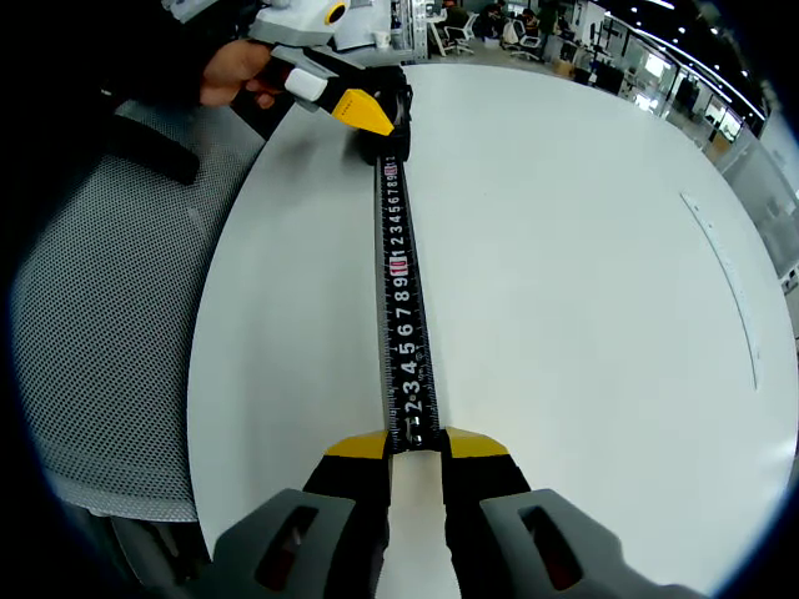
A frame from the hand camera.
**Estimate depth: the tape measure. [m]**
0.122 m.

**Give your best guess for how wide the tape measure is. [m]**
0.024 m.

